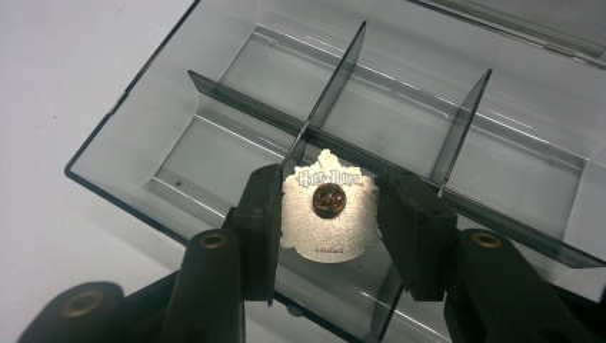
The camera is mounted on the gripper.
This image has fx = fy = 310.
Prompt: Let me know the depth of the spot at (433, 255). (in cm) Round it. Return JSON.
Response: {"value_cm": 7}

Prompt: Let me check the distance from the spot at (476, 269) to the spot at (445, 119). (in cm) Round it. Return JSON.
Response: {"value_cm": 11}

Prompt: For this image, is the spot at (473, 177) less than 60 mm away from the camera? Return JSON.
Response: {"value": false}

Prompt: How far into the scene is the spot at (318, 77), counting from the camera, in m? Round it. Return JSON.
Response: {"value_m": 0.16}

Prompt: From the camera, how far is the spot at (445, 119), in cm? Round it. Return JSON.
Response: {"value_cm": 15}

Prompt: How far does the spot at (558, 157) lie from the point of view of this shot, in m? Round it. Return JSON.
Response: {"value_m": 0.14}

